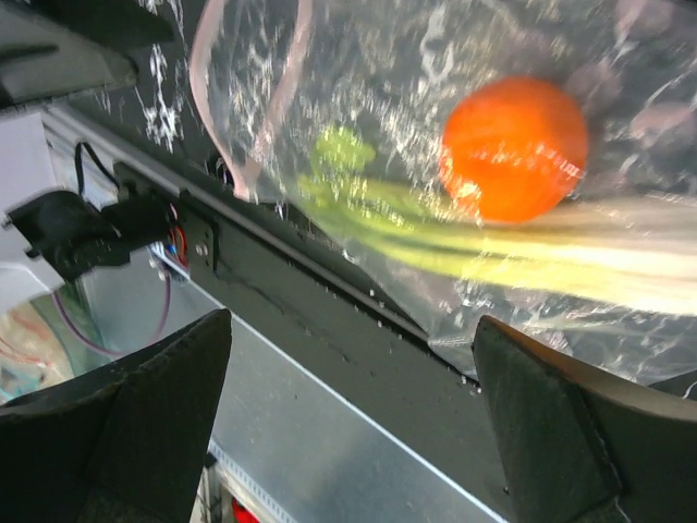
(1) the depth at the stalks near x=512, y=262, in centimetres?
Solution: 25.1 centimetres.
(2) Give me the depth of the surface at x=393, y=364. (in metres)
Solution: About 0.392 metres from the camera.
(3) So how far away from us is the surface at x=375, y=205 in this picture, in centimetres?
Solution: The surface at x=375, y=205 sits about 33.1 centimetres away.
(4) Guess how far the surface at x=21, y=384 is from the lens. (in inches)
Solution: About 33.3 inches.
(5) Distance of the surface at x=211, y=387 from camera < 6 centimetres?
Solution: no
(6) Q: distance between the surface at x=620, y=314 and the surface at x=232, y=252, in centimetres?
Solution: I get 37.3 centimetres.
